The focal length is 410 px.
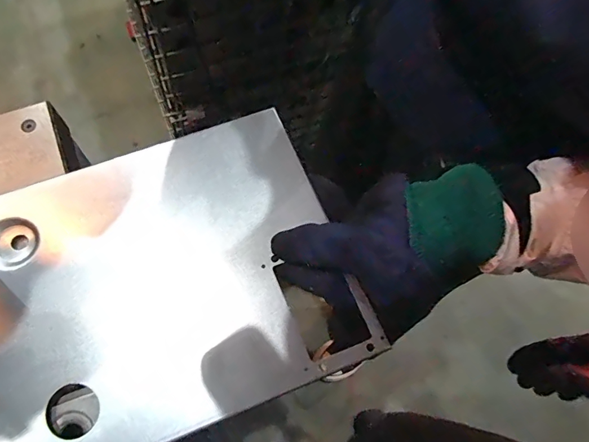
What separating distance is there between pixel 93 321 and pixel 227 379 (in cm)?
9.8

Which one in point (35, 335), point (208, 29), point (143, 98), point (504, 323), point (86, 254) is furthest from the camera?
point (143, 98)

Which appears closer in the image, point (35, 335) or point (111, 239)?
point (35, 335)

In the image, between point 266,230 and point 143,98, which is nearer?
point 266,230

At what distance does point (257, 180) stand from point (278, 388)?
0.493 ft

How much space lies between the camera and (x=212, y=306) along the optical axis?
279 mm

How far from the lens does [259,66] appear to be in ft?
2.467

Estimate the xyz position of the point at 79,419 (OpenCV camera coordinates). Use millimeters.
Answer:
(-137, 126, 242)

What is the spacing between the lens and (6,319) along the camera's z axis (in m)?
0.252

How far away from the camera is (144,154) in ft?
1.000

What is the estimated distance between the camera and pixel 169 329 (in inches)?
10.55

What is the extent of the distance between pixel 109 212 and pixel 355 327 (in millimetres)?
192

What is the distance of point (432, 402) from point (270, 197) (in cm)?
98.3

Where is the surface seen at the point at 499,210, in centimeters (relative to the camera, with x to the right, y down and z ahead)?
(12.8, -0.6, 28.0)

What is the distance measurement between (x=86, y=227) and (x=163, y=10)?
1.326 feet

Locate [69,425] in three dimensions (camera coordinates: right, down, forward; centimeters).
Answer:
(-14.3, 12.9, 24.0)

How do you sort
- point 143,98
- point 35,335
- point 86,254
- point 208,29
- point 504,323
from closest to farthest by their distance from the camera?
point 35,335 → point 86,254 → point 208,29 → point 504,323 → point 143,98

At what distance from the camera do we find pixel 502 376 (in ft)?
3.584

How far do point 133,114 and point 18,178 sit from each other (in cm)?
103.2

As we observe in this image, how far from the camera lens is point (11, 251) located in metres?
0.270

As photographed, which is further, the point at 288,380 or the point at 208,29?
the point at 208,29

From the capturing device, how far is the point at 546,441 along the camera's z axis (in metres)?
0.932

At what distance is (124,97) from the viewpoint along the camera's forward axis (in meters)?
1.316
